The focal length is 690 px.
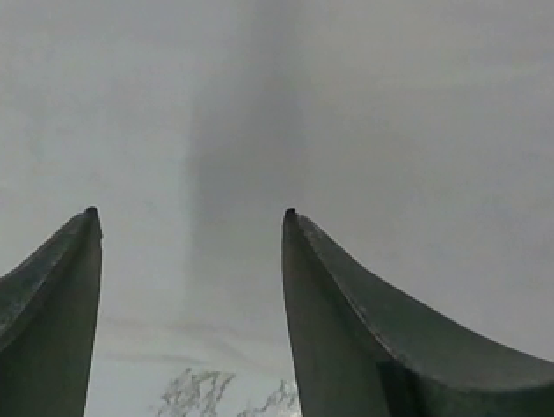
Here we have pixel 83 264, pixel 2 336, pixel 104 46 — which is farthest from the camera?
pixel 104 46

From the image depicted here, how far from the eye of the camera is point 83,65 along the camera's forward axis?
19.4 cm

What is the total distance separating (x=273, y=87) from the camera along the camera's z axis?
20.0cm

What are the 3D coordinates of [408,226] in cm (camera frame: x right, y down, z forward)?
(3.9, 0.5, 21.3)

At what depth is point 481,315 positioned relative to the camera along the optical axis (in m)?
0.221

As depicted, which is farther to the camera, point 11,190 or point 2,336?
point 11,190

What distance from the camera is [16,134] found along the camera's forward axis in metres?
0.198

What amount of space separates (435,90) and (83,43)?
0.104 meters

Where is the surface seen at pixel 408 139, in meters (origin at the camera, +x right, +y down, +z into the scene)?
(0.038, -0.021, 0.207)

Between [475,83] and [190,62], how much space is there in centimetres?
8.3

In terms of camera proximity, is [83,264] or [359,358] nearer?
[359,358]

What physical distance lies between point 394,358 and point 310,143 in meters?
0.131

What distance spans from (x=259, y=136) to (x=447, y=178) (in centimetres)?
5.7

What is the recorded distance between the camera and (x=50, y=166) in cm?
20.1

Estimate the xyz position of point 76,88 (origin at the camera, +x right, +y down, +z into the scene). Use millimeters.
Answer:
(-59, -35, 196)

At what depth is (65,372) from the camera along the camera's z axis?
0.109 m

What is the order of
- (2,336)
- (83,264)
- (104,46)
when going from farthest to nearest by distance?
(104,46) > (83,264) > (2,336)

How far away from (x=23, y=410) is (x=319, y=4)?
0.146 metres

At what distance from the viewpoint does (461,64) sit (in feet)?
0.665

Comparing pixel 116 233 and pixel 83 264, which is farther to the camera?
pixel 116 233

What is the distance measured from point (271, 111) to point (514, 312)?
9.6cm

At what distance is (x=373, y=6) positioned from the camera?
0.197 meters

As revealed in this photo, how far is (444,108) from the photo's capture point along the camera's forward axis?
0.673 ft
